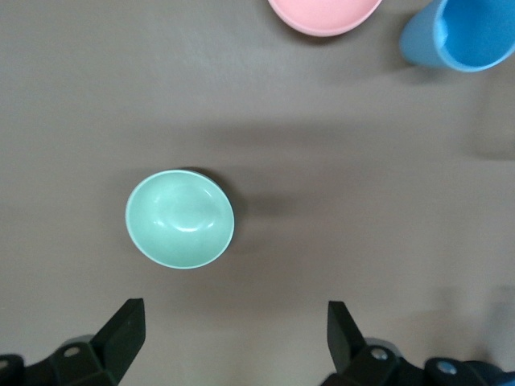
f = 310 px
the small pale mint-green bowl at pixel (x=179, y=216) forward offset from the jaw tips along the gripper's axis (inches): 11
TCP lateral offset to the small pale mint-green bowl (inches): left 4
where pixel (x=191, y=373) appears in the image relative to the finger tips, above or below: below
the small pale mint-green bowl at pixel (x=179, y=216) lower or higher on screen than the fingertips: higher
